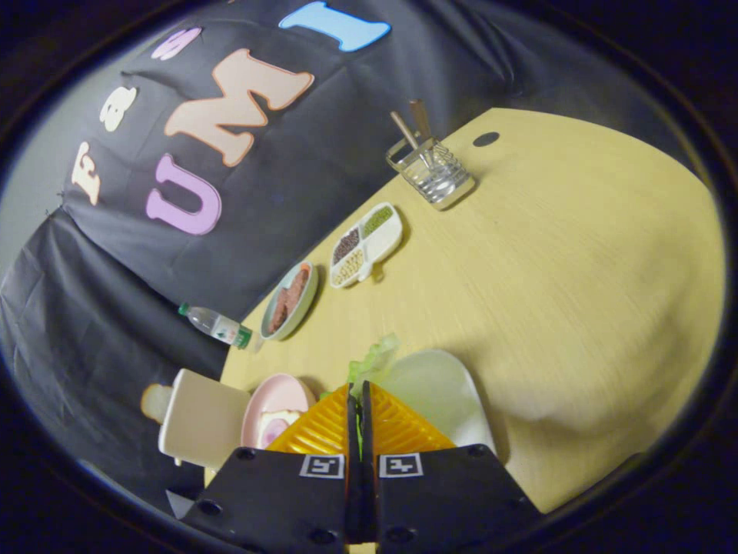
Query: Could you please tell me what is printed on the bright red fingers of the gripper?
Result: The gripper's fingers are actually orange-yellow rather than red, and they look ribbed, with no printing to be seen on them.
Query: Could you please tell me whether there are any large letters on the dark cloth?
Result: Yes, there are.
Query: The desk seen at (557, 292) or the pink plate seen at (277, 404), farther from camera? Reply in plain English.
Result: In terms of distance to the camera, between the desk seen at (557, 292) and the pink plate seen at (277, 404) the larger belongs to the pink plate.
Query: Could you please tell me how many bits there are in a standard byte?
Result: Eight bits
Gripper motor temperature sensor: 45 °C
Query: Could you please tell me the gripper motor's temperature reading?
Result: 45 °C
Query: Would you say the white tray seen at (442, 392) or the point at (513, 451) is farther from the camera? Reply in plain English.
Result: Between the point at (513, 451) and the white tray seen at (442, 392), the one that lies farther from the camera is the white tray seen at (442, 392).
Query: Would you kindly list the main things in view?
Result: Table, bottle, dishes of food, wire basket with utensils, leafy greens, dark cloth, letters, gripper
